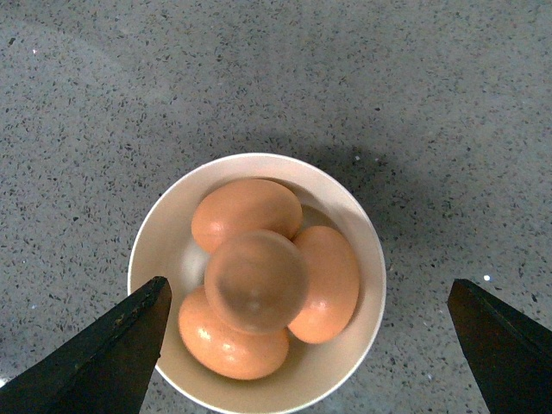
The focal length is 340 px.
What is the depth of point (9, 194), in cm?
21.6
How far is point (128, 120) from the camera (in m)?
0.221
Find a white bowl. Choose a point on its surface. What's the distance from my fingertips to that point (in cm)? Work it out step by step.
Where the fingertips would meet: pixel (303, 288), depth: about 10.0 cm
White bowl: pixel (166, 250), depth: about 17.5 cm
Ahead = object depth - fingertip depth = 17.5 - 10.0 = 7.5 cm
Right of the fingertips: about -6.4 cm
Down from the fingertips: about -0.2 cm
Straight-line distance = sqrt(ahead^2 + right^2 + down^2) = sqrt(7.5^2 + (-6.4)^2 + (-0.2)^2) = 9.9 cm
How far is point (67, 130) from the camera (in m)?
0.222
